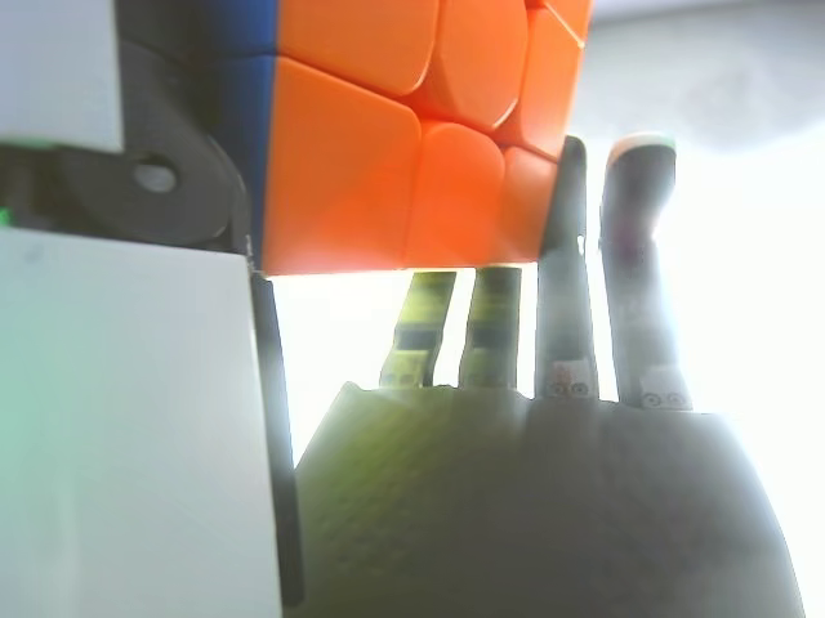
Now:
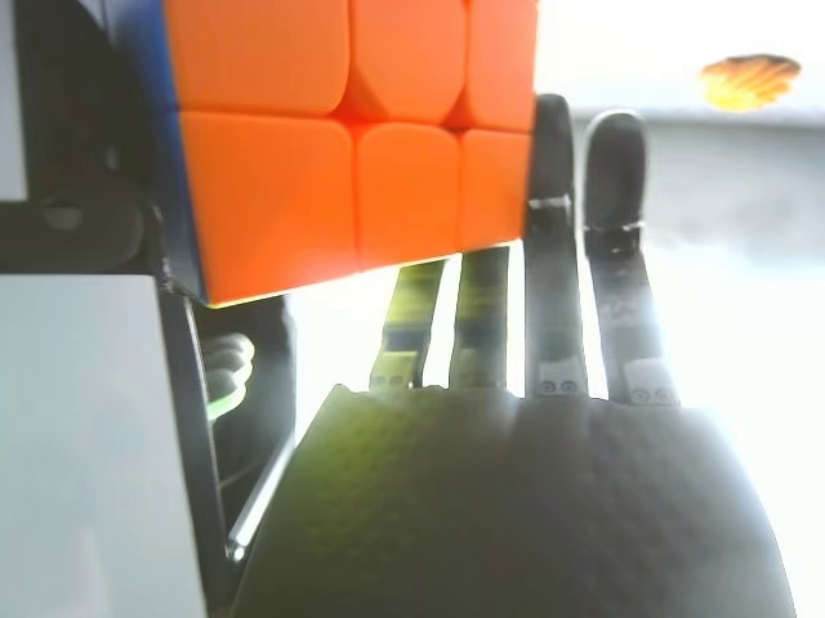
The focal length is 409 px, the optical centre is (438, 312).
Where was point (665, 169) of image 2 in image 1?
[621, 70]
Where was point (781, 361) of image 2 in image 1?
[761, 242]
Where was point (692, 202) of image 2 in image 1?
[652, 99]
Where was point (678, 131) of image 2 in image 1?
[629, 32]
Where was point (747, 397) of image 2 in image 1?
[732, 286]
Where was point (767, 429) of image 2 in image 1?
[758, 317]
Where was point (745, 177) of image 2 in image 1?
[700, 65]
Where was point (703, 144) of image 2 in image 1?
[655, 41]
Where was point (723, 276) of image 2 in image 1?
[692, 166]
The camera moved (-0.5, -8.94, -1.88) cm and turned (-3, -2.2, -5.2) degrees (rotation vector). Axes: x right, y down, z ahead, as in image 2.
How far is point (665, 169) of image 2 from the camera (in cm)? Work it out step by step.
In image 1: (621, 70)
Lens distortion: too large to triangulate
Depth by eye ~ 34.9 cm
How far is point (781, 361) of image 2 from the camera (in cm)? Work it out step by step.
In image 1: (761, 242)
Lens distortion: too large to triangulate
Depth by eye ~ 32.6 cm
